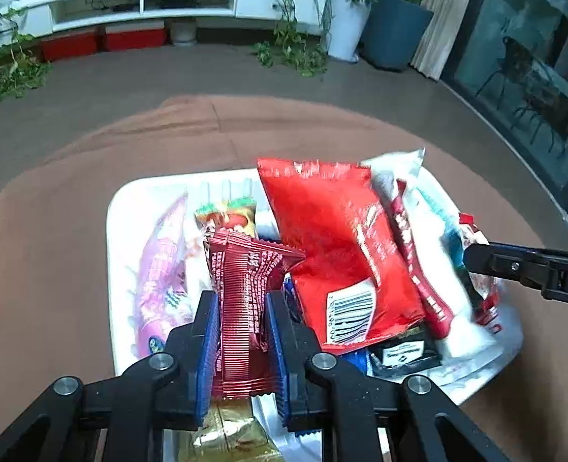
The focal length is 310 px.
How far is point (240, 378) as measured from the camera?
4.21 inches

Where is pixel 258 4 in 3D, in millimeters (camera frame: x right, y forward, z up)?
(-91, 1312, 1155)

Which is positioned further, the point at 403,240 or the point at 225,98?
the point at 225,98

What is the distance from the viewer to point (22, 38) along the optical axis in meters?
0.88

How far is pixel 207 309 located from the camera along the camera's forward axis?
0.335 ft

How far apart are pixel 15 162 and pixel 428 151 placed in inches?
46.05

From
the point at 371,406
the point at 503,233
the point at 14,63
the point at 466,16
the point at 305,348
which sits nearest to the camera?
the point at 371,406

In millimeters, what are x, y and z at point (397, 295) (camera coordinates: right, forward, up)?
(59, 153, -33)

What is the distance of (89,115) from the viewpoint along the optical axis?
3.191 ft

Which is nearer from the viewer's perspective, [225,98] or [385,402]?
[385,402]

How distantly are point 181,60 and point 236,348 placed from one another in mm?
1593

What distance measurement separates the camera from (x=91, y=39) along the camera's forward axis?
3.911 feet

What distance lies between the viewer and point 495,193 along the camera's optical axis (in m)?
0.36

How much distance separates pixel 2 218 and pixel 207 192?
17.6 centimetres

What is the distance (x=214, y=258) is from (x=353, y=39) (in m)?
1.97

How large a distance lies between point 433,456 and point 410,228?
171 millimetres

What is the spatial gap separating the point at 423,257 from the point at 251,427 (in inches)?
5.88

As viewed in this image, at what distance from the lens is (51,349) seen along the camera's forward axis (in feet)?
0.46

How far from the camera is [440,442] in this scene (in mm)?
50

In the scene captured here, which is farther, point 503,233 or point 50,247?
point 503,233

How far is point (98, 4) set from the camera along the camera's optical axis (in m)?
1.12

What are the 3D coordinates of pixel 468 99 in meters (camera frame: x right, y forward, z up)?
(1.472, 1.999, 0.986)

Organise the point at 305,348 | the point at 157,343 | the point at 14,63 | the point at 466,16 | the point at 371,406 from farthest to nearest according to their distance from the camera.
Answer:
the point at 466,16 > the point at 14,63 > the point at 157,343 > the point at 305,348 > the point at 371,406
